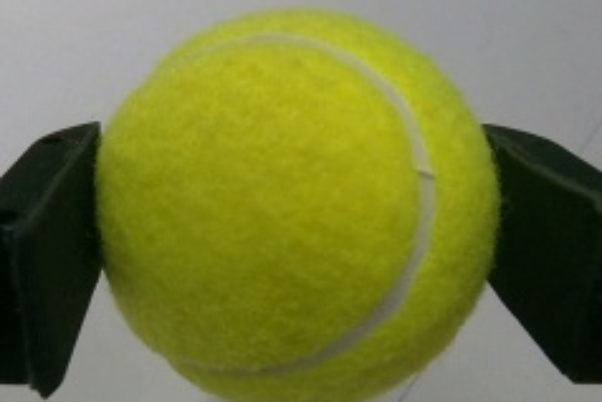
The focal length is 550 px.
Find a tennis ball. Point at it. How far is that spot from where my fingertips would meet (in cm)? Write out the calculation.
Where the fingertips would meet: pixel (276, 186), depth ≈ 10.8 cm
Tennis ball: pixel (299, 190), depth ≈ 7.9 cm
Ahead = object depth − fingertip depth = 7.9 − 10.8 = -2.9 cm
Right of the fingertips ≈ 0.2 cm
Down from the fingertips ≈ 0.2 cm
Straight-line distance = √(ahead² + right² + down²) = √((-2.9)² + 0.2² + 0.2²) = 2.9 cm
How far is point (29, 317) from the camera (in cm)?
7.8
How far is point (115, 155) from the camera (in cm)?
9.5
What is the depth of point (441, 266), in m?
0.082
